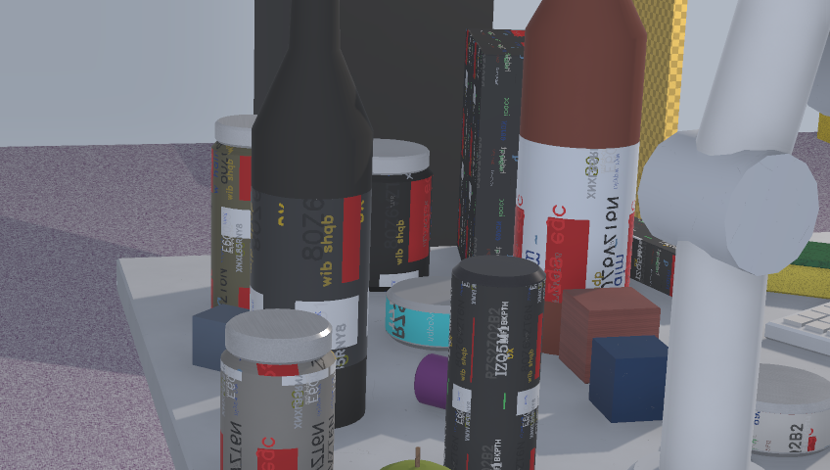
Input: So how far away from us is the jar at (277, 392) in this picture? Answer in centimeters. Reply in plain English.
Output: The distance from the camera to the jar at (277, 392) is 86.9 cm.
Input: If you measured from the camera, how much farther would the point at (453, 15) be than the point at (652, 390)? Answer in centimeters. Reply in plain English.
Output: Compared with the point at (652, 390), the point at (453, 15) is farther from the lens by 194.2 cm.
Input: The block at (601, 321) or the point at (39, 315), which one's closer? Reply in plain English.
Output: Of the point at (39, 315) and the block at (601, 321), the lower depth value goes to the block at (601, 321).
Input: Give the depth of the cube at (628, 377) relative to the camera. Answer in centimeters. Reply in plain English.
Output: Relative to the camera, the cube at (628, 377) sits at a depth of 102.6 cm.
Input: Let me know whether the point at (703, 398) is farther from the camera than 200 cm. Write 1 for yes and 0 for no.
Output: 0
